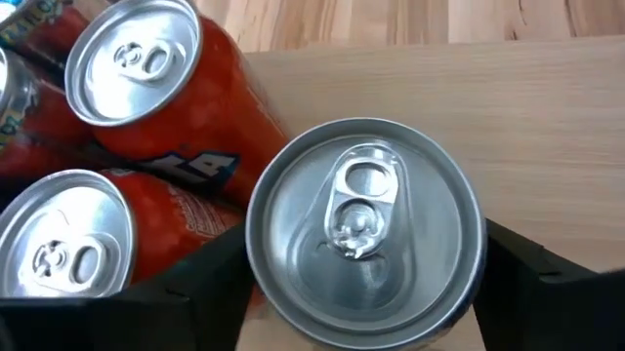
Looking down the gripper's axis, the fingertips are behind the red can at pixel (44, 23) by 4 cm.
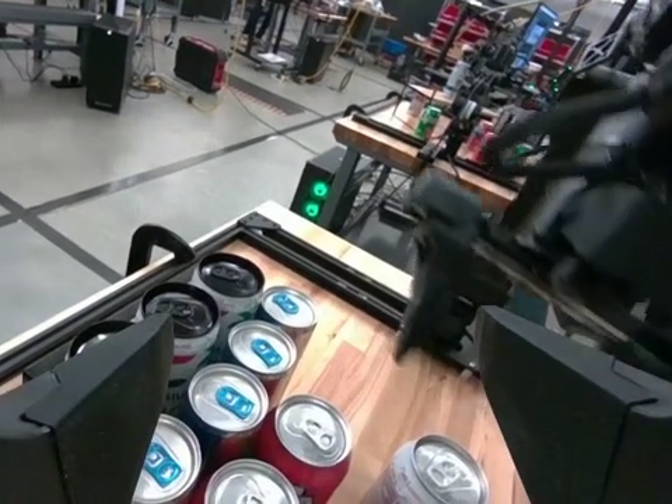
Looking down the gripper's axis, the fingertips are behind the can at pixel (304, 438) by 14 cm.
